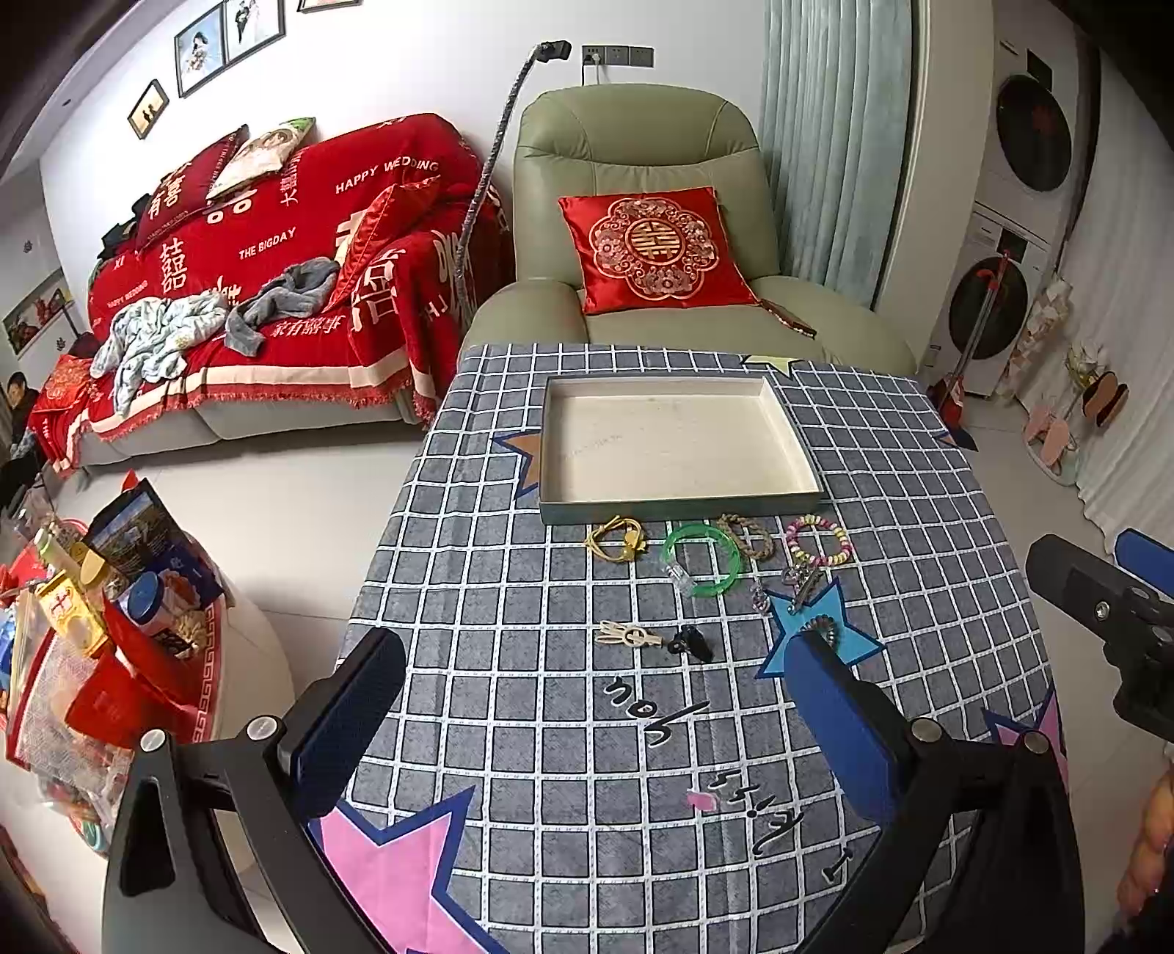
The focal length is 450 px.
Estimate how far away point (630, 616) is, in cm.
38.5
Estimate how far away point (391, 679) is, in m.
0.097
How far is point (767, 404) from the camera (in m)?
0.556
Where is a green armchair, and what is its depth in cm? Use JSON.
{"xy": [625, 137], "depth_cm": 96.2}
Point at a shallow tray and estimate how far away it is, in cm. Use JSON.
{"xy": [642, 445], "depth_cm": 51.6}
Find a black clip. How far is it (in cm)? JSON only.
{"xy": [690, 641], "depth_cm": 34.6}
